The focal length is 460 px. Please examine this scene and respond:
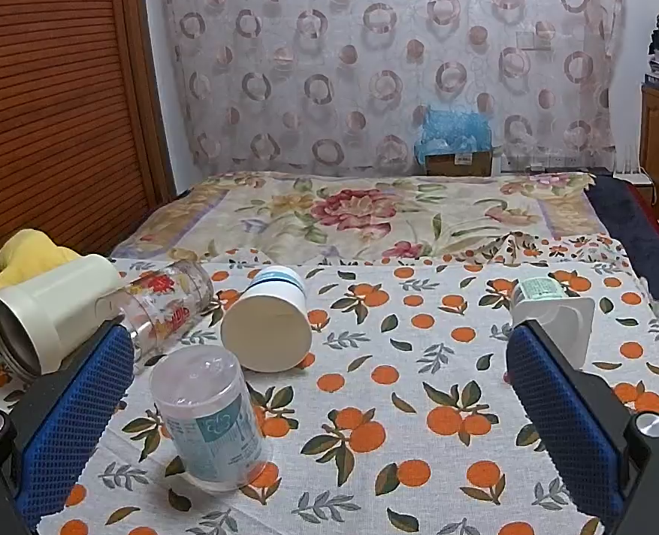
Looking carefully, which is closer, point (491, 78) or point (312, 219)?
point (312, 219)

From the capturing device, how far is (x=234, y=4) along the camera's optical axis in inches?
79.10

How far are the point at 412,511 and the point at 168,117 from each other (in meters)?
2.49

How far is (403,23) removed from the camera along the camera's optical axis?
6.297 ft

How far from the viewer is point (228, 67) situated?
85.61 inches

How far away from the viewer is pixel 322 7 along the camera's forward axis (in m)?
1.95

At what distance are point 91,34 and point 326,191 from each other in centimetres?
90.8

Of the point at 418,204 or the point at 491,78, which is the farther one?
the point at 491,78

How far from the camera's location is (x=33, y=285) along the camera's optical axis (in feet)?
1.18

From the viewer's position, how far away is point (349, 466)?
11.05 inches

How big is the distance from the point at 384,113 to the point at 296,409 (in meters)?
2.02

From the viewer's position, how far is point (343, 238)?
1.22 metres

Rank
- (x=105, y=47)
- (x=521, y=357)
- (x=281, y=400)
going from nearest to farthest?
(x=521, y=357)
(x=281, y=400)
(x=105, y=47)

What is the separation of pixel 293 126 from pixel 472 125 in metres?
0.89

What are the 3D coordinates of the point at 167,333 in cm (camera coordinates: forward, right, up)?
(39.5, -14.4, -6.2)

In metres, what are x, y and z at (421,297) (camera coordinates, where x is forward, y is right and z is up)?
(0.440, 0.088, -0.030)

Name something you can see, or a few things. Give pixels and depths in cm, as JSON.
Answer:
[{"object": "cup", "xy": [210, 418], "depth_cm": 23.9}]

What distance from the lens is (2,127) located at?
0.85 metres
